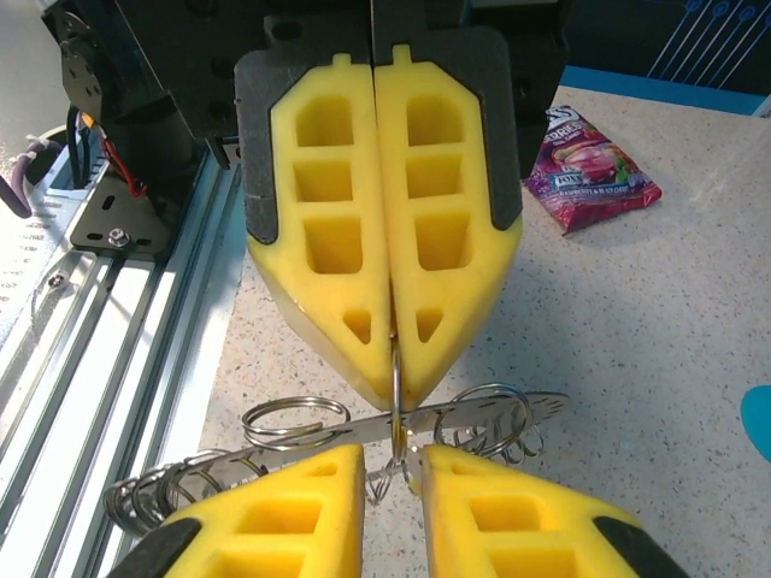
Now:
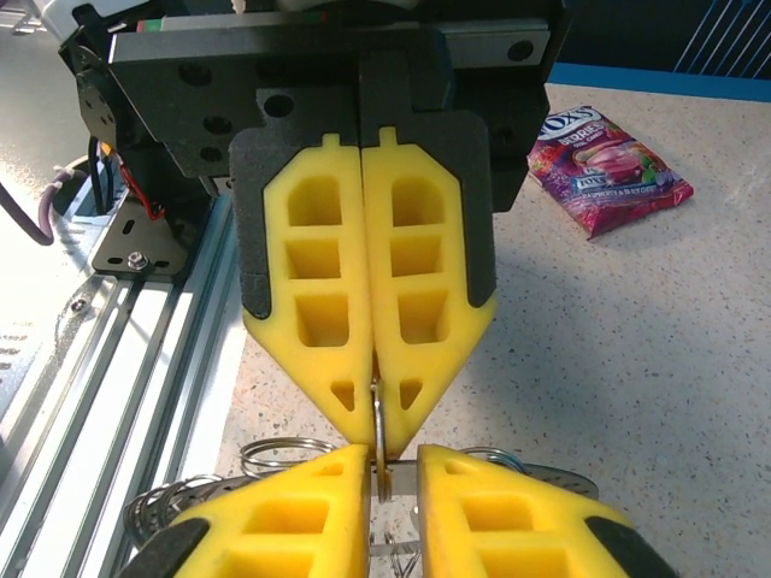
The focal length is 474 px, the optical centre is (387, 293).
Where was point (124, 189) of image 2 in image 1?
[103, 163]
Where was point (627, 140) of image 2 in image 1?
[602, 141]
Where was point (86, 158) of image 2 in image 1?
[62, 128]
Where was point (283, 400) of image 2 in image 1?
[267, 381]
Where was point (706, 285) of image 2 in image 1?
[670, 283]
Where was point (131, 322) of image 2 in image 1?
[112, 299]
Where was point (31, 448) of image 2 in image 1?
[9, 424]
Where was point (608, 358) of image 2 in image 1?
[579, 348]
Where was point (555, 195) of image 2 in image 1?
[534, 191]
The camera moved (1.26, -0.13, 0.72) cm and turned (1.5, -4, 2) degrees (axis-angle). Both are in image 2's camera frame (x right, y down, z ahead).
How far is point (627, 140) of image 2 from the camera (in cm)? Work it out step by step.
In image 1: (602, 141)
Lens distortion: small
Without the rotation = (602, 141) rotated by (-1.5, 4, -2) degrees = (636, 141)
Shift in x = 636 - 627 = 9 px, too small to triangulate
Depth ≈ 45.6 cm
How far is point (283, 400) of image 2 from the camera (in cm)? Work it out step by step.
In image 1: (267, 381)
Lens distortion: small
Without the rotation = (267, 381) rotated by (-1.5, 4, -2) degrees = (304, 396)
Shift in x = 304 - 283 = 21 px
Pixels from centre = 304 - 387 = -83 px
Depth = (focal length * move right - pixels from centre * move ahead) / shift = (474 * 1.26 - (-83) * 0.72) / 21 = (597.24 - (-59.76)) / 21 = 657 / 21 = 31.3 cm
